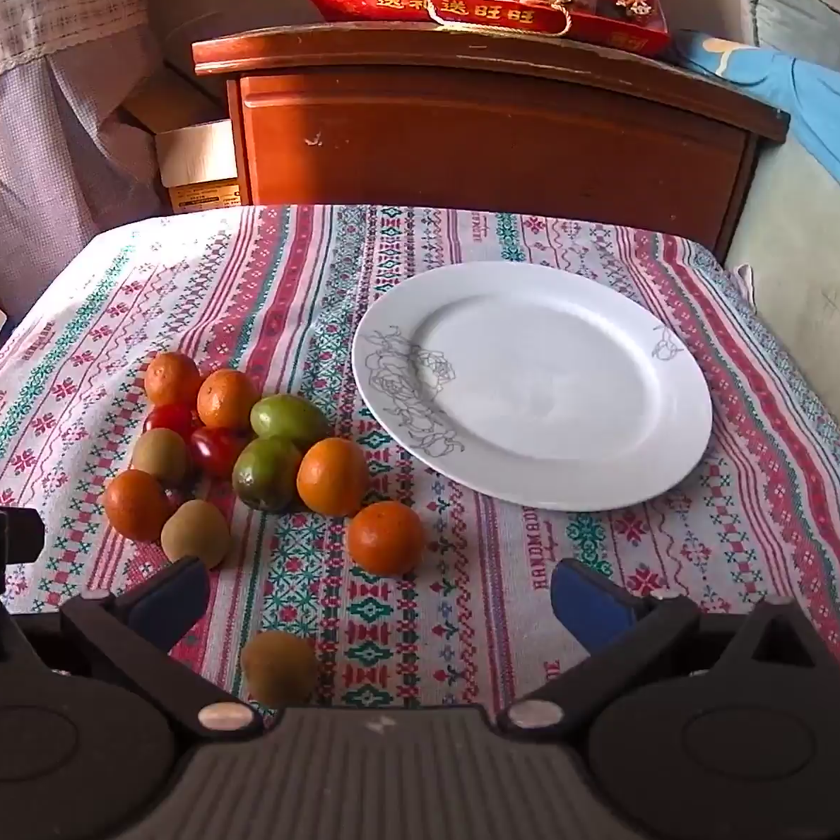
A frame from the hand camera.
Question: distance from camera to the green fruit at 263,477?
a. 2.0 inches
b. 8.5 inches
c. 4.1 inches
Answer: b

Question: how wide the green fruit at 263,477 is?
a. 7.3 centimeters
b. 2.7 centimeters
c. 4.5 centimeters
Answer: b

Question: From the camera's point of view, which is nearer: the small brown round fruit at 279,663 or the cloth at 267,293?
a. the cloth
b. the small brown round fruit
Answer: b

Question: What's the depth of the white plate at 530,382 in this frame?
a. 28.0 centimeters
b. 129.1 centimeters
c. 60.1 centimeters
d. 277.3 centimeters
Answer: a

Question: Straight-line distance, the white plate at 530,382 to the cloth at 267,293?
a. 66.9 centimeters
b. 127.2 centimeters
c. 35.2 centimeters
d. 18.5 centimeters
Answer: d

